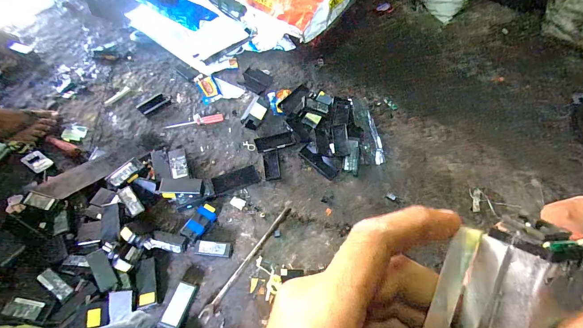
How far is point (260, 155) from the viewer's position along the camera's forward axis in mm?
893

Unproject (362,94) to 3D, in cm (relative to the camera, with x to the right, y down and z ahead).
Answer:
(26.0, -25.2, 106.8)

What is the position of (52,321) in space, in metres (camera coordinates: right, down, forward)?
(-0.491, 0.325, 0.607)

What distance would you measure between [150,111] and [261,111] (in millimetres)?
361

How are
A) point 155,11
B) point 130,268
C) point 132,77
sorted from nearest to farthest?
point 130,268
point 132,77
point 155,11

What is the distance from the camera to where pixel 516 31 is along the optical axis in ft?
4.095

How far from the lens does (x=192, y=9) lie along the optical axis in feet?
3.978

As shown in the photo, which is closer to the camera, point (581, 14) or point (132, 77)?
point (132, 77)

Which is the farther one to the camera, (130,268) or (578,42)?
(578,42)

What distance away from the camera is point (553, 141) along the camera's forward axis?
3.430 ft

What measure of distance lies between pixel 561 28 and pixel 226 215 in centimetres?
160.0

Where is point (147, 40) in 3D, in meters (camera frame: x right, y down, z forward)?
(-0.533, -0.459, 1.094)

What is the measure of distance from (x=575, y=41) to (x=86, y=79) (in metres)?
1.940

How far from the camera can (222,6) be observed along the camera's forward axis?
123.5cm

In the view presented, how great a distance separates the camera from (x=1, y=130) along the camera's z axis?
79.9cm

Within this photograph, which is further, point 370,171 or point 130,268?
point 370,171

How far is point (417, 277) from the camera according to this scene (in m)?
0.149

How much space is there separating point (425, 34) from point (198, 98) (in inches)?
39.60

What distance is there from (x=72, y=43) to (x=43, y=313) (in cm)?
93.9

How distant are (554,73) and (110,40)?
178.1cm

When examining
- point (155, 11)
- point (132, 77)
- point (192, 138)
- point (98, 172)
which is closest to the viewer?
point (98, 172)

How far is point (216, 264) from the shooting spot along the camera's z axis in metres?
0.719

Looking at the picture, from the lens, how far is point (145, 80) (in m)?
1.028
